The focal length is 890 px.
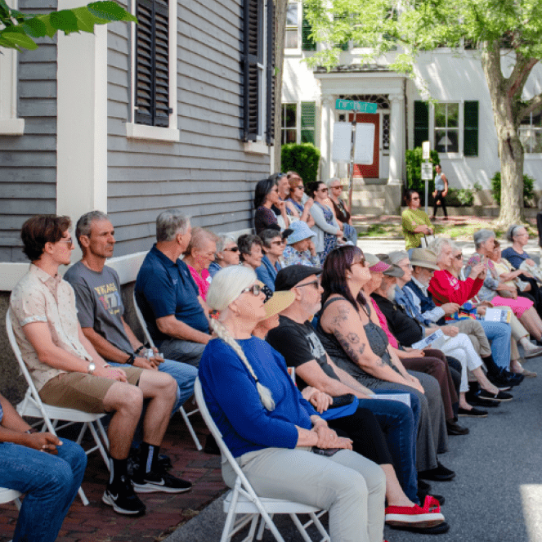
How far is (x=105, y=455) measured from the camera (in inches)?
220

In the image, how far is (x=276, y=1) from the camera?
15.3m

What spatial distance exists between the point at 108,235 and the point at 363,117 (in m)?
26.2

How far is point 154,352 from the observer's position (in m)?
6.15

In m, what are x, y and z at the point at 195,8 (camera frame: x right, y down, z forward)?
(-0.80, -2.80, 9.40)

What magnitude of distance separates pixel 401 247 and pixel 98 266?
15.5 m

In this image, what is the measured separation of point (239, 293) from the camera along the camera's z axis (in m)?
4.27

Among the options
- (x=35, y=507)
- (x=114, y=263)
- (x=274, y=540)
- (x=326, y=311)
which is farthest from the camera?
(x=114, y=263)

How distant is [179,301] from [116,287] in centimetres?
63

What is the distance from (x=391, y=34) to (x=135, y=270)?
22031mm

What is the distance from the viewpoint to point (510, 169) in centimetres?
2440

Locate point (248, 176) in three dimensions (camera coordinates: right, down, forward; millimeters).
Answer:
(-311, -1290, 12043)

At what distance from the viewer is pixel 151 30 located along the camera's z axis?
7979 millimetres

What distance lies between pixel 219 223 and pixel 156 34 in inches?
118

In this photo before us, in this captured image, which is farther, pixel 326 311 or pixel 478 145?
pixel 478 145

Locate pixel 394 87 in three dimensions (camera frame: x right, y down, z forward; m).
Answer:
(4.22, -6.27, 30.32)

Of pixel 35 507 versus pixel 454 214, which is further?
pixel 454 214

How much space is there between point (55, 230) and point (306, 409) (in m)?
1.92

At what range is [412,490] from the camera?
17.4 feet

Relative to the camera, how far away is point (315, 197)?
12.3 meters

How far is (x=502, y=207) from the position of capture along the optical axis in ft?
80.8

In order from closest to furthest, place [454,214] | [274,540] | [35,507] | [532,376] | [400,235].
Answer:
[35,507], [274,540], [532,376], [400,235], [454,214]

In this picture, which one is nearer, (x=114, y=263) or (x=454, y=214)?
(x=114, y=263)
